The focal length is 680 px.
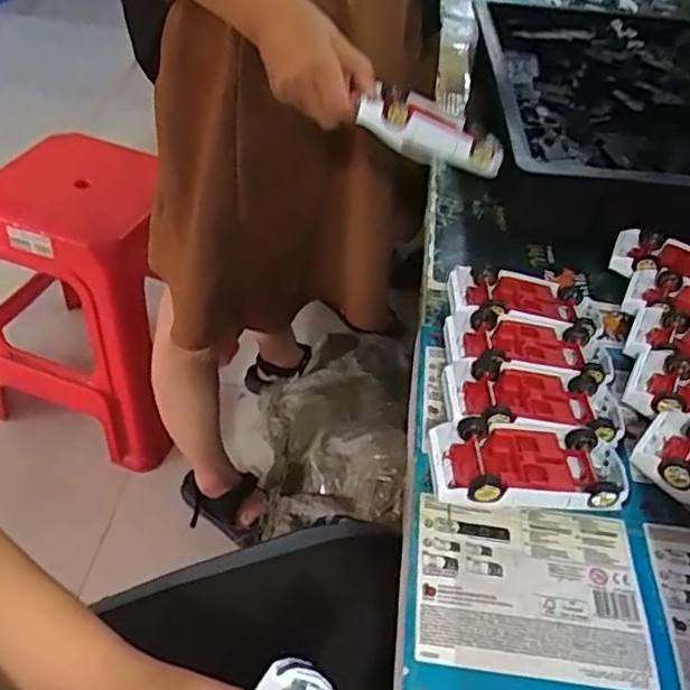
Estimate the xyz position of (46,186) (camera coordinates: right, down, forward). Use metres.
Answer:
(-0.470, -0.250, 1.069)

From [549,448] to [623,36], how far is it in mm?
676

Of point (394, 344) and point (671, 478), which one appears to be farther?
point (394, 344)

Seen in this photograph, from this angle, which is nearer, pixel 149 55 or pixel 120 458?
pixel 149 55

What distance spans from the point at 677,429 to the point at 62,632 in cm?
41.0

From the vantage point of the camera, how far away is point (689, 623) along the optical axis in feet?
1.300

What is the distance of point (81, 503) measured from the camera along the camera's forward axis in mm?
1291

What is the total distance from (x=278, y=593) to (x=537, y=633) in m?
0.216

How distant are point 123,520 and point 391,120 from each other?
0.985 m

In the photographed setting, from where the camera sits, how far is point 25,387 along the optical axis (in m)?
1.197

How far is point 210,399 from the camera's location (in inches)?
40.56

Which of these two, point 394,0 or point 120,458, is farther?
point 120,458

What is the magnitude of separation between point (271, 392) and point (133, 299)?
332 millimetres

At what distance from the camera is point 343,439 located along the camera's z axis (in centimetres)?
116.0

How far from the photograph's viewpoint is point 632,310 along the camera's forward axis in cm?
57.8

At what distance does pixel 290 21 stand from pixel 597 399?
14.26 inches

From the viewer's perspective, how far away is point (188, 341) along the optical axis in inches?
31.33

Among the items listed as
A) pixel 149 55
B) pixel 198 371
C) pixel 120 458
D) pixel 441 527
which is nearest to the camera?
pixel 441 527

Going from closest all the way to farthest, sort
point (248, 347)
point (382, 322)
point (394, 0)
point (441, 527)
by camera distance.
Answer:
point (441, 527) → point (394, 0) → point (248, 347) → point (382, 322)

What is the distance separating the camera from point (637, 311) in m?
0.570

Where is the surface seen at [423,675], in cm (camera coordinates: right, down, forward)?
(4.2, 17.8, 36.5)

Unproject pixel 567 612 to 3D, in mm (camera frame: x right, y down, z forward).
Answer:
(130, 156, 396)

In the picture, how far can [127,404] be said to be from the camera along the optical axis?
1184 mm
